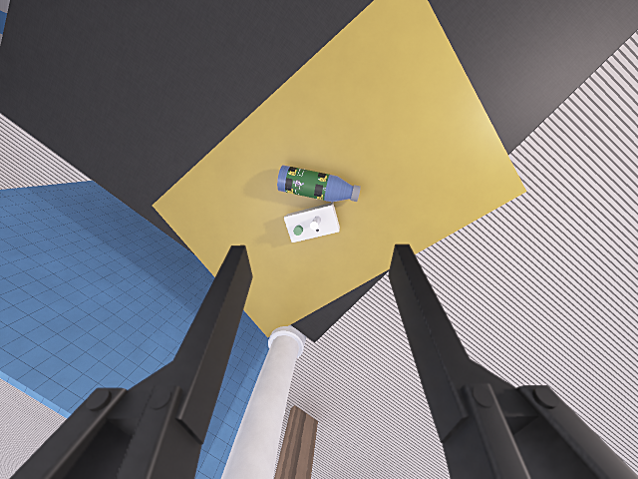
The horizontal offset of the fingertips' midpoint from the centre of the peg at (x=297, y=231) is 12.9 centimetres.
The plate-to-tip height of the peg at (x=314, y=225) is 4.5 centimetres.
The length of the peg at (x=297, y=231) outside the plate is 1.4 centimetres.
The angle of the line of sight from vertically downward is 20 degrees.
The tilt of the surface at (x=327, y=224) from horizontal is 0 degrees.
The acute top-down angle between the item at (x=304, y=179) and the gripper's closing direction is 11 degrees.
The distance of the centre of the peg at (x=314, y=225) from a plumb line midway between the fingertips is 8.9 centimetres.
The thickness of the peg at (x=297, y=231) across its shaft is 1.8 centimetres.
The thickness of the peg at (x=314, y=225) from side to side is 1.5 centimetres.
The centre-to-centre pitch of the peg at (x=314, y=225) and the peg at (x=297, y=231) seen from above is 4.3 centimetres.
